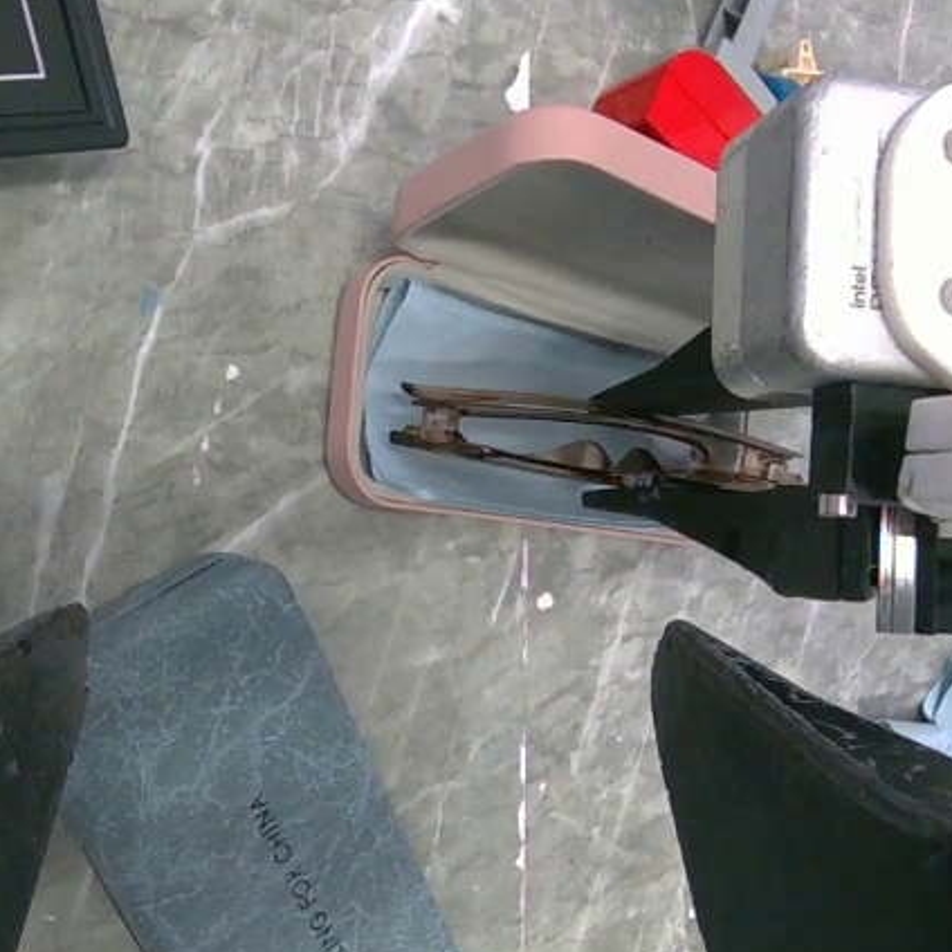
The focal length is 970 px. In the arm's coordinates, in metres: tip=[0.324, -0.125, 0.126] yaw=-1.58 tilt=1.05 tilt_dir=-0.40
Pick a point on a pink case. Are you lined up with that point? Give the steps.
Pink case: at (557, 216)
Going straight down, the gripper lands at: (178, 609)
Offset right in the image ≈ 0.085 m
Offset up in the image ≈ 0.097 m
Image right, in the arm's axes = (cos(yaw), sin(yaw)) = (cos(-1.58), sin(-1.58)) = (-0.009, -1.000)
Image up, in the arm's axes = (-sin(yaw), cos(yaw)) = (1.000, -0.009)
Move = offset right × image right + offset up × image up = 0.085 × (-0.009, -1.000) + 0.097 × (1.000, -0.009) = (0.096, -0.086) m
New position = tip + move = (0.324, -0.125) + (0.096, -0.086) = (0.420, -0.211) m
Length of the move = √(0.096² + (-0.086)²) = 0.129 m
Lined up (within 0.02 m)? 0.129 ≥ 0.02, so no
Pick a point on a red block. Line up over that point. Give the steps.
Red block: at (683, 104)
Going straight down, the gripper lands at: (178, 609)
Offset right in the image ≈ 0.158 m
Offset up in the image ≈ 0.154 m
Image right, in the arm's axes = (cos(yaw), sin(yaw)) = (cos(-1.58), sin(-1.58)) = (-0.009, -1.000)
Image up, in the arm's axes = (-sin(yaw), cos(yaw)) = (1.000, -0.009)
Move = offset right × image right + offset up × image up = 0.158 × (-0.009, -1.000) + 0.154 × (1.000, -0.009) = (0.153, -0.159) m
New position = tip + move = (0.324, -0.125) + (0.153, -0.159) = (0.477, -0.284) m
Length of the move = √(0.153² + (-0.159)²) = 0.221 m
Lined up already (within 0.02 m)? 0.221 ≥ 0.02, so no
